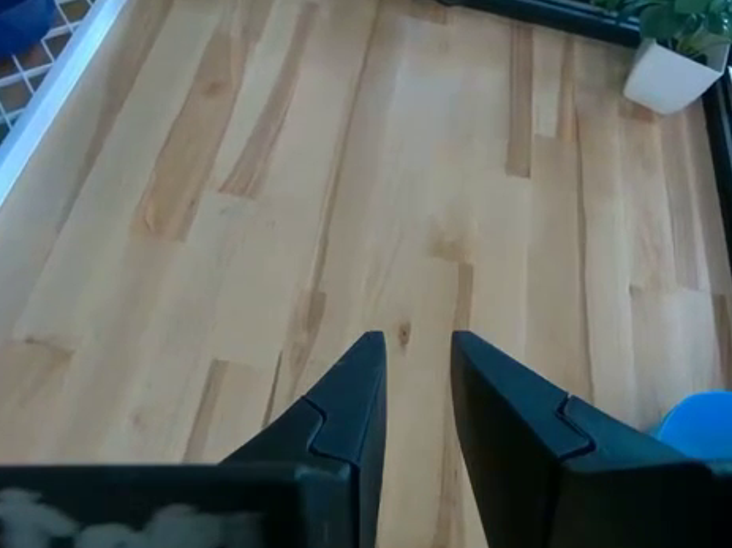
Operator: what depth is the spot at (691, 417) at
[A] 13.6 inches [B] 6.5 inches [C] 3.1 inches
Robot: [A] 13.6 inches
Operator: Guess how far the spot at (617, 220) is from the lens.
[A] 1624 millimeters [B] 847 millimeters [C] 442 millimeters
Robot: [C] 442 millimeters
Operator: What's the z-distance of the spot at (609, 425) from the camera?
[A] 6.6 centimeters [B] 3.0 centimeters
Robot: [A] 6.6 centimeters
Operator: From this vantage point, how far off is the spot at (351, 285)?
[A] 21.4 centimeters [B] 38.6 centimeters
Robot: [B] 38.6 centimeters
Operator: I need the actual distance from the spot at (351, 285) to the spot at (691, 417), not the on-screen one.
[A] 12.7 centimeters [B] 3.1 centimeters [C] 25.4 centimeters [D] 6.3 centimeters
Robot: [C] 25.4 centimeters
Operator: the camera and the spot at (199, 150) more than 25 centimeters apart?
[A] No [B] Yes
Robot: [B] Yes
